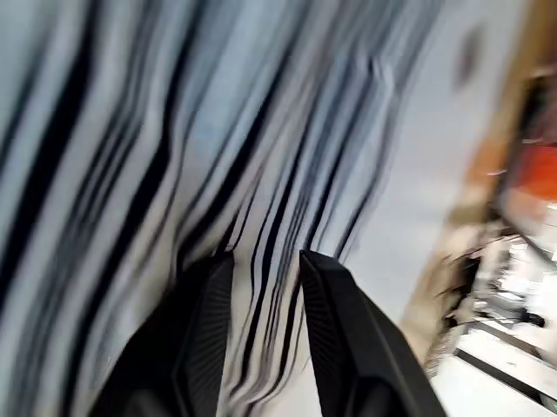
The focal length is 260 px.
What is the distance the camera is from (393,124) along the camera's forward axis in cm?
14.4

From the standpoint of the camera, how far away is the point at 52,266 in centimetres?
6.7

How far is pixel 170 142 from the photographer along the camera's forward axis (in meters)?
0.073

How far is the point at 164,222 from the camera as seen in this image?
0.257 ft

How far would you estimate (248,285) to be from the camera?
109 millimetres

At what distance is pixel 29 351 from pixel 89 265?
0.027 m

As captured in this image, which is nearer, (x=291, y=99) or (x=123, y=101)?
(x=123, y=101)

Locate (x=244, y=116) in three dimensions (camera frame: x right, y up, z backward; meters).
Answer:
(-0.010, 0.034, -0.081)

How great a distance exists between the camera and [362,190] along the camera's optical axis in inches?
5.39

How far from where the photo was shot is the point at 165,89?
0.225 ft

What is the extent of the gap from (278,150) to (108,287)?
0.225 feet

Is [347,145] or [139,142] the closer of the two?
[139,142]

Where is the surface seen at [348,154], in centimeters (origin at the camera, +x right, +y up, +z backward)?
(3.3, 3.4, -12.1)

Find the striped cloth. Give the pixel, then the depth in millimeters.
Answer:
(131,130), 68 millimeters

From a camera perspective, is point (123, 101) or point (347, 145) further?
point (347, 145)

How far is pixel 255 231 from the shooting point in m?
0.101

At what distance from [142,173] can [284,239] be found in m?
0.060

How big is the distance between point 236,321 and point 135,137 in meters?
0.079
